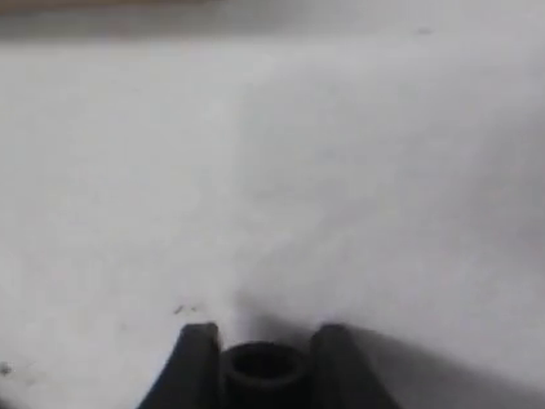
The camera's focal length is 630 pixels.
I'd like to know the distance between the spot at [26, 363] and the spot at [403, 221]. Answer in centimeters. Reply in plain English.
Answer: A straight line from the spot at [26, 363] to the spot at [403, 221] would be 10.3 cm long.
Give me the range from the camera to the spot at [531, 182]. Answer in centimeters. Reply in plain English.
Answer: Relative to the camera, the spot at [531, 182] sits at a depth of 9.5 cm.
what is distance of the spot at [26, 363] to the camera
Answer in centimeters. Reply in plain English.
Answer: The spot at [26, 363] has a depth from the camera of 15.6 cm.
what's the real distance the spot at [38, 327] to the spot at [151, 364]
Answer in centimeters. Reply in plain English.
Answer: The segment joining the spot at [38, 327] and the spot at [151, 364] has a length of 3.3 cm.
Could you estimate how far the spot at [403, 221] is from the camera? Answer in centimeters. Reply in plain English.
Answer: In camera coordinates, the spot at [403, 221] has a depth of 10.5 cm.
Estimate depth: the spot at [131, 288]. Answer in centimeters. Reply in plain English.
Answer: The spot at [131, 288] appears at a camera distance of 13.5 cm.
